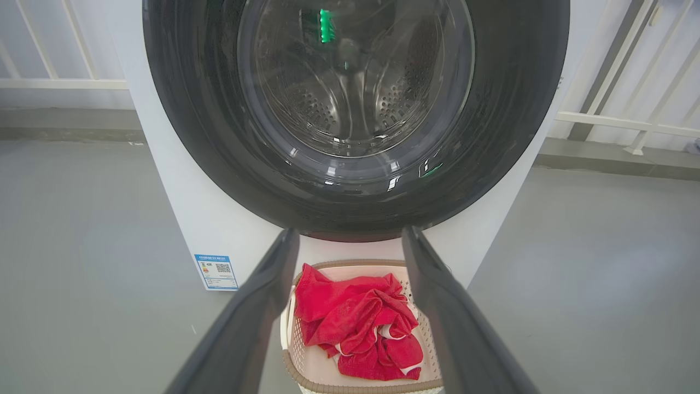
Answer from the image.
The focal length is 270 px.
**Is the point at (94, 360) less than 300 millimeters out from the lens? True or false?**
False

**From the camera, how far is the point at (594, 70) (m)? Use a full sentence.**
Seen from the camera, the point at (594, 70) lies at a depth of 1.288 meters.

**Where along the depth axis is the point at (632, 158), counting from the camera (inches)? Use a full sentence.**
Seen from the camera, the point at (632, 158) lies at a depth of 54.7 inches.

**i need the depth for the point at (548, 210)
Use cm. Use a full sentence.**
The point at (548, 210) appears at a camera distance of 104.9 centimeters.

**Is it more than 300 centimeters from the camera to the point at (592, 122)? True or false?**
False

